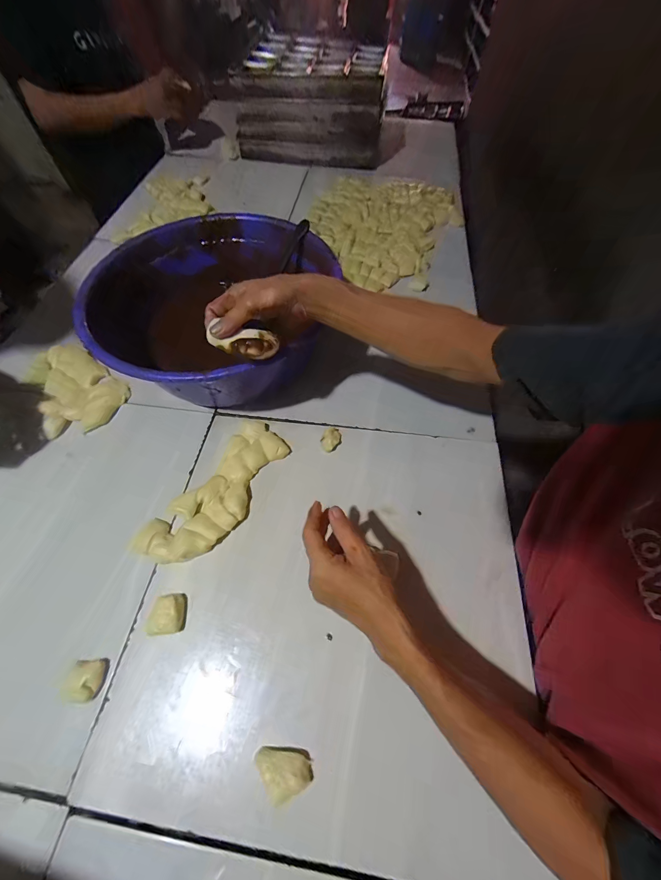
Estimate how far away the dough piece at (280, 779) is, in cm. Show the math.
Endpoints: (280, 746), (280, 805)
Physical size ≈ 6.2 cm
Size in pixels = 805 - 746 = 59 px
Focal length ≈ 310 px
Depth = focal length · physical size / size in pixels = 310 · 6.2 / 59 = 32.6 cm
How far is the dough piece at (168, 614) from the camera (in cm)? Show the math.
Endpoints: (166, 594), (166, 635)
Physical size ≈ 5.2 cm
Size in pixels = 635 - 594 = 41 px
Depth = focal length · physical size / size in pixels = 310 · 5.2 / 41 = 39.3 cm
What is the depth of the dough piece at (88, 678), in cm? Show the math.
Endpoints: (99, 658), (76, 703)
Physical size ≈ 6.0 cm
Size in pixels = √((99 - 76)² + (703 - 658)²) = 51 px
Depth = focal length · physical size / size in pixels = 310 · 6.0 / 51 = 36.5 cm
